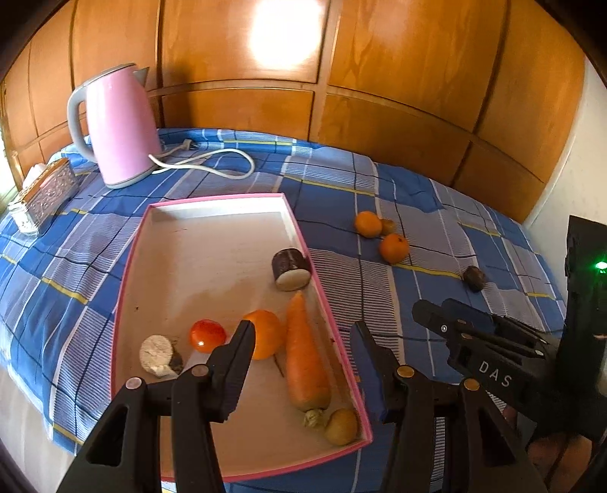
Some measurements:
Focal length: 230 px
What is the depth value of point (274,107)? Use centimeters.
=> 42.1 centimeters
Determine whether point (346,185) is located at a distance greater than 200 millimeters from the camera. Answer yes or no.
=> yes
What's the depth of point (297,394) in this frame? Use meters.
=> 0.149 meters
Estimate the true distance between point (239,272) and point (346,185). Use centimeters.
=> 26.2 centimeters
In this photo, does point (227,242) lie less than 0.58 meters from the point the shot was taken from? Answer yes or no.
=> yes
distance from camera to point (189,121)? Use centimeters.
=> 43.5 centimeters
